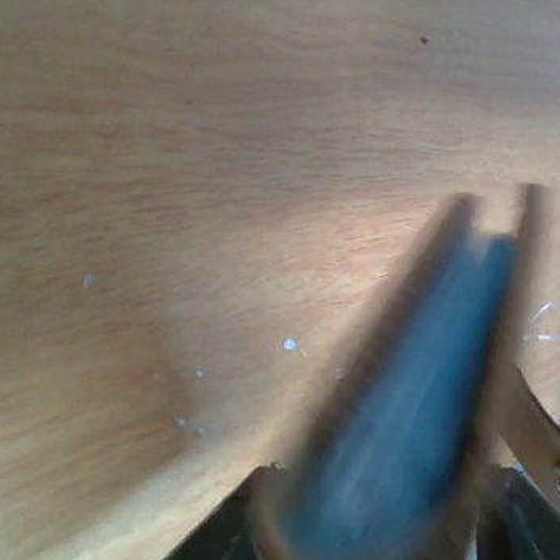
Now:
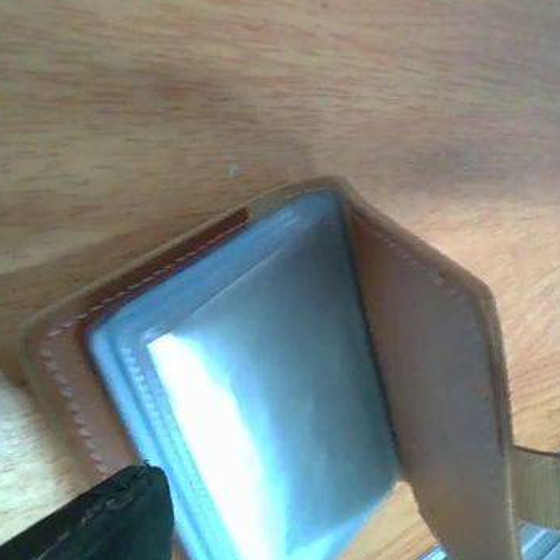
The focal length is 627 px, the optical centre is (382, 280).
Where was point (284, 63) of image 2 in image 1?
[144, 164]
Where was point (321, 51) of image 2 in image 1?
[186, 147]
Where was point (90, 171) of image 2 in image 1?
out of view
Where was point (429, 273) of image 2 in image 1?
moved
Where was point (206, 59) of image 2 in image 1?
[50, 173]
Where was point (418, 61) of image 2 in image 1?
[299, 142]
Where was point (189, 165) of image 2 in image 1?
[34, 282]
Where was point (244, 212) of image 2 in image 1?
moved
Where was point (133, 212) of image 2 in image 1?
out of view
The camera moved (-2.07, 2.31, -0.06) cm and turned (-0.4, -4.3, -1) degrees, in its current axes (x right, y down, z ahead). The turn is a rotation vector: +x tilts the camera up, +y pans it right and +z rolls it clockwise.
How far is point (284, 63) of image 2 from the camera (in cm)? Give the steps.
In image 1: (144, 164)
Lens distortion: small
Corrected for the turn = (144, 164) rotated by (0.4, 4.3, 1) degrees = (198, 159)
Parallax in y = 159 - 63 = 96 px
Pixels from centre = 159 - 280 = -121 px
Depth = (focal length * move down - pixels from centre * move ahead) / parallax = (627 * 2.31 - (-121) * (-0.06)) / 96 = (1448.37 - 7.26) / 96 = 1441.11 / 96 = 15.0 cm
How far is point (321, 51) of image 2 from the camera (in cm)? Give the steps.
In image 1: (186, 147)
Lens distortion: small
Corrected for the turn = (186, 147) rotated by (0.4, 4.3, 1) degrees = (239, 142)
Parallax in y = 142 - 51 = 91 px
Pixels from centre = 142 - 280 = -138 px
Depth = (focal length * move down - pixels from centre * move ahead) / parallax = (627 * 2.31 - (-138) * (-0.06)) / 91 = (1448.37 - 8.28) / 91 = 1440.09 / 91 = 15.8 cm
